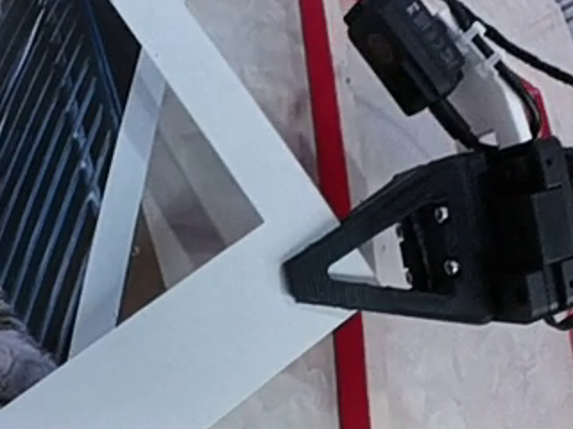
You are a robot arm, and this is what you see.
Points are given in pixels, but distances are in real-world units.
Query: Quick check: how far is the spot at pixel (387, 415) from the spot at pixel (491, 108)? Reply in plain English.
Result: Close to 16 cm.
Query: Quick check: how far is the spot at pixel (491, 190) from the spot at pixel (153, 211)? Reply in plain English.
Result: Close to 14 cm.
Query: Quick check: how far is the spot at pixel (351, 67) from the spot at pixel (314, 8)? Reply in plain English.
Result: Close to 5 cm.
